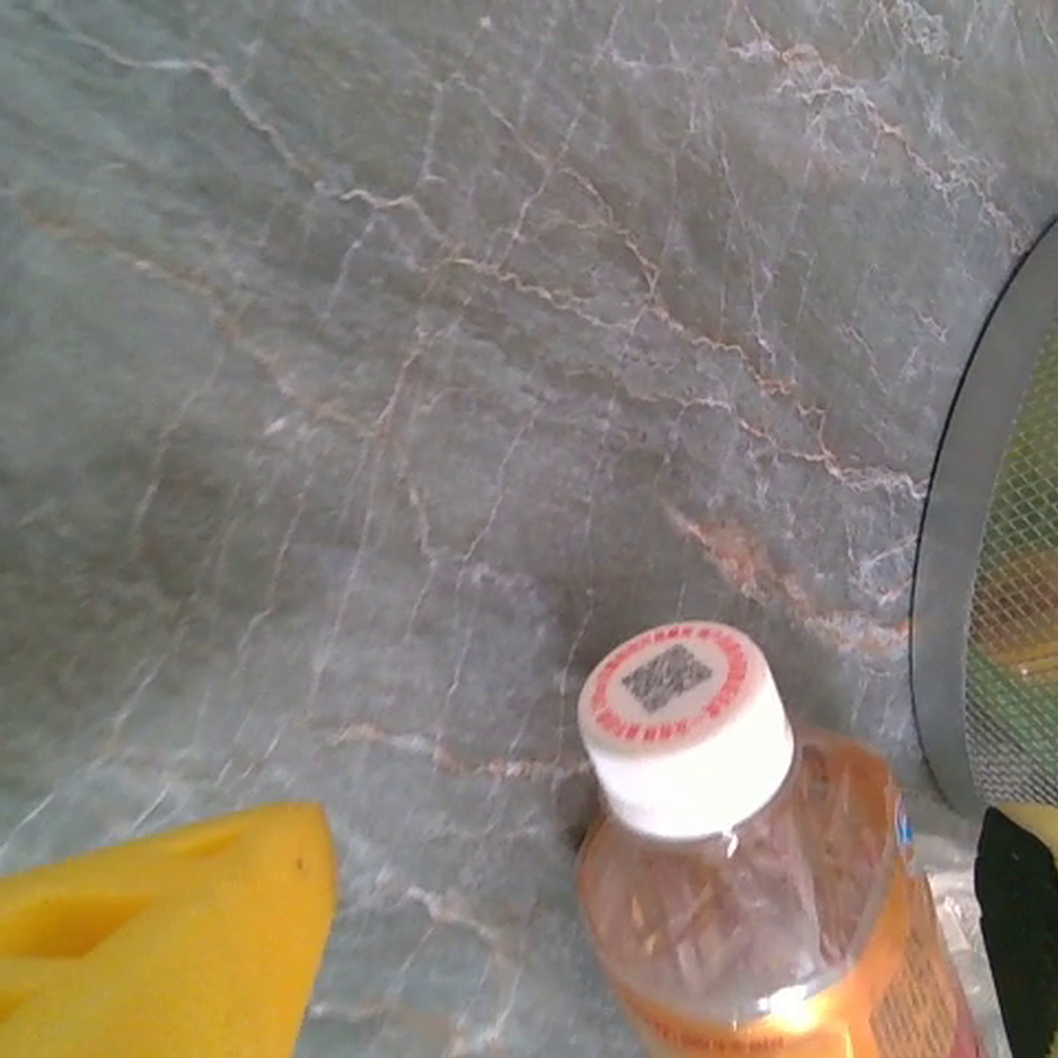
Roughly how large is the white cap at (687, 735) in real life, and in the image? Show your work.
Real span ~ 3.3 cm
Endpoints: (648, 630), (722, 829)
Apparent span = sqrt((722 - 648)**2 + (829 - 630)**2) = 212 px
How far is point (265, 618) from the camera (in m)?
0.116
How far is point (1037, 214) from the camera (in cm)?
22.4
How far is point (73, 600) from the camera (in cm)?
10.1
